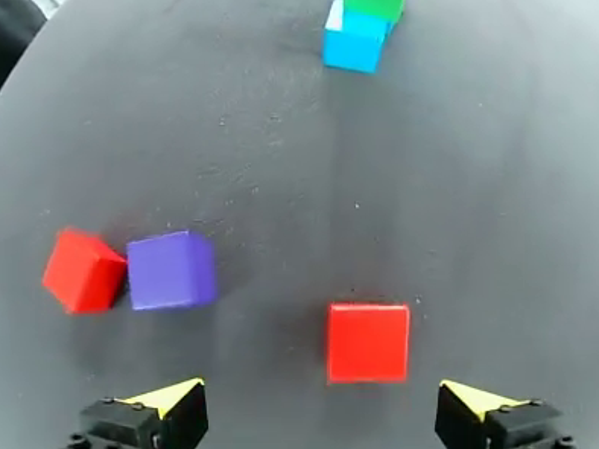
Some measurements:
[request] To shift the view from the red cube at (368, 344) toward the purple cube at (172, 268), should the camera pan left or right?
Options: left | right
[reply] left
[request] If a sheet slid horizontally across the camera's lens and covered the purple cube at (172, 268) before the red cube at (368, 344), which side did it come in from, right or left?
Options: right | left
[reply] left
